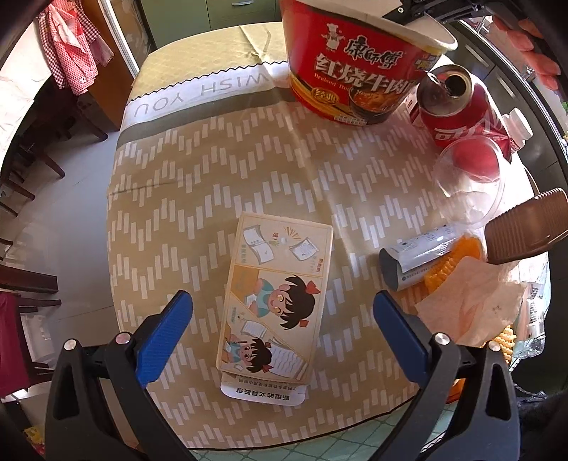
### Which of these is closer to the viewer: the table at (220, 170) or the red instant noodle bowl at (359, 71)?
The red instant noodle bowl.

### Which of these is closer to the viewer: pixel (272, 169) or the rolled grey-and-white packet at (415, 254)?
The rolled grey-and-white packet at (415, 254).

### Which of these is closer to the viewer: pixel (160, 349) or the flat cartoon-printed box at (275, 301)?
Pixel (160, 349).

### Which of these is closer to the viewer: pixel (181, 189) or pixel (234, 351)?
Pixel (234, 351).

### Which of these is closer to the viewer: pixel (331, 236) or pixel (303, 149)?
Pixel (331, 236).

